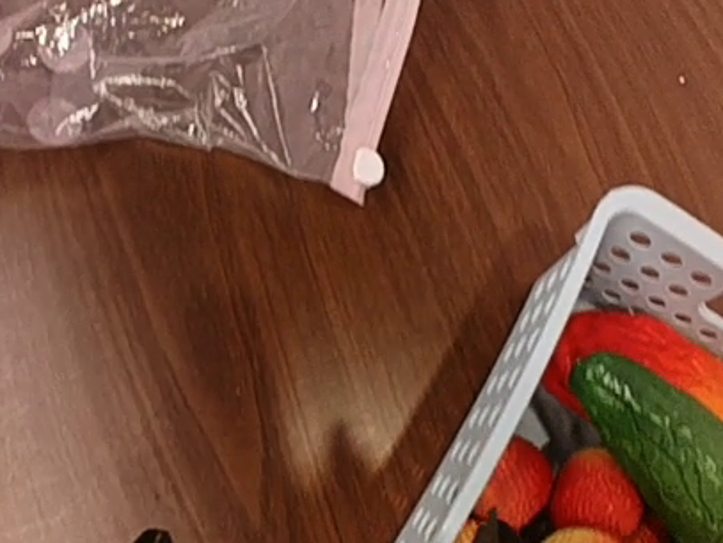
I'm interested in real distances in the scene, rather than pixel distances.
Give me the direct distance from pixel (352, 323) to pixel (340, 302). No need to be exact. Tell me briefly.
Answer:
1 centimeter or so.
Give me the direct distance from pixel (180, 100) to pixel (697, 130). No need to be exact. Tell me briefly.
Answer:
28 centimeters or so.
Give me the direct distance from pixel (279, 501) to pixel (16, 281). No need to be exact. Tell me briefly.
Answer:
15 centimeters or so.
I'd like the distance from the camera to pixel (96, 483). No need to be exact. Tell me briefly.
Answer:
Estimated at 23 centimeters.
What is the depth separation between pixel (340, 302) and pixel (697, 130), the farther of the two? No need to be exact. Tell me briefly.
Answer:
by 4 centimeters
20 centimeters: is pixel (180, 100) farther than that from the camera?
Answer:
Yes
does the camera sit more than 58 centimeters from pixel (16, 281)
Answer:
No
